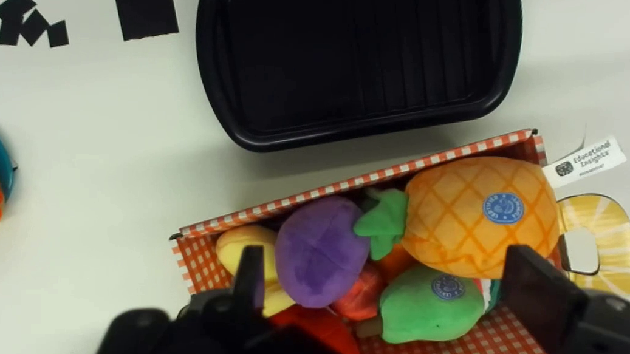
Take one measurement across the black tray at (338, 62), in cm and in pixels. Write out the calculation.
Real size: about 25.3 cm
Edges: (199, 67), (515, 67)
Size in pixels = 515 - 199 = 316 px
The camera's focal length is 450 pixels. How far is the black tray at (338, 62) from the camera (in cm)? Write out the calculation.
Depth = focal length * real size / size in pixels = 450 * 25.3 / 316 = 36.0 cm
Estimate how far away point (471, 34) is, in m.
0.373
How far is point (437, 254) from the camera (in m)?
0.288
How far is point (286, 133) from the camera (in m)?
0.371
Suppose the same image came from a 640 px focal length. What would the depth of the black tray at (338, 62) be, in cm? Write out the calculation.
Depth = focal length * real size / size in pixels = 640 * 25.3 / 316 = 51.2 cm
